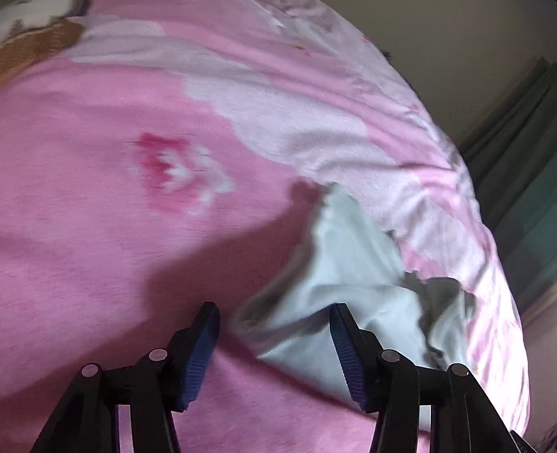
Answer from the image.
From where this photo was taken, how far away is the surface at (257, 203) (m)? About 0.159 m from the camera.
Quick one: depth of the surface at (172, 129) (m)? Its depth is about 0.155 m.
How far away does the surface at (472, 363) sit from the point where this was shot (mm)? I'd estimate 229 mm.
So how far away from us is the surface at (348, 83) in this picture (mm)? Somewhere near 398 mm.
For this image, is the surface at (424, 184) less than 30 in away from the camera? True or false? true
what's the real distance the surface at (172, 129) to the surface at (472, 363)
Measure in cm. It comes to 44.2 cm.
